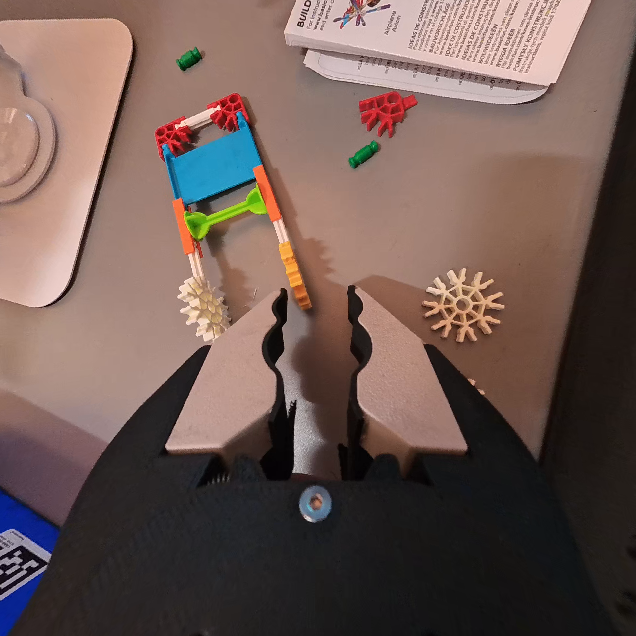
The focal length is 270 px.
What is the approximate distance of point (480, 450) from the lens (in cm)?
6.2

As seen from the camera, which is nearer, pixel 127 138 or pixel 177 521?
pixel 177 521

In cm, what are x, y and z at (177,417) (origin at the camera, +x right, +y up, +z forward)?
(-3.6, -2.6, 6.9)

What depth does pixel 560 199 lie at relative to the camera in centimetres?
13.7

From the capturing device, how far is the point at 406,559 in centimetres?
4.3

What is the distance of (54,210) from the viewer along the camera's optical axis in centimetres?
19.9

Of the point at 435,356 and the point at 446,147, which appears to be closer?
the point at 435,356

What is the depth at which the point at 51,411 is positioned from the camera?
188 mm

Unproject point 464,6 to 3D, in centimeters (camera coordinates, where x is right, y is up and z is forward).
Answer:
(7.4, 15.6, 13.4)

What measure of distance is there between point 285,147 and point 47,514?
291 millimetres

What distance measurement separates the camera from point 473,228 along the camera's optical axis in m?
0.145

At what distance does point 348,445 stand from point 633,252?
158 millimetres

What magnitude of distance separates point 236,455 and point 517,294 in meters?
0.150

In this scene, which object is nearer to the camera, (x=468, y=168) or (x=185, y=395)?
(x=185, y=395)

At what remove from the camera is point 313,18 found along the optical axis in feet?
0.500

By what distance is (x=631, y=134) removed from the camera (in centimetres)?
12.5

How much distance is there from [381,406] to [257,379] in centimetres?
3.6

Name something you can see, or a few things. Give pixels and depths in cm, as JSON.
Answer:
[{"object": "printed instruction booklet", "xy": [447, 34], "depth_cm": 13.7}, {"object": "yellow connector", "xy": [295, 275], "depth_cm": 14.2}, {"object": "loose red connector", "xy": [385, 112], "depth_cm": 15.7}, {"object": "blue panel", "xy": [215, 170], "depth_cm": 17.1}, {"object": "loose white snowflake connector", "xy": [462, 304], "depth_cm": 14.2}]
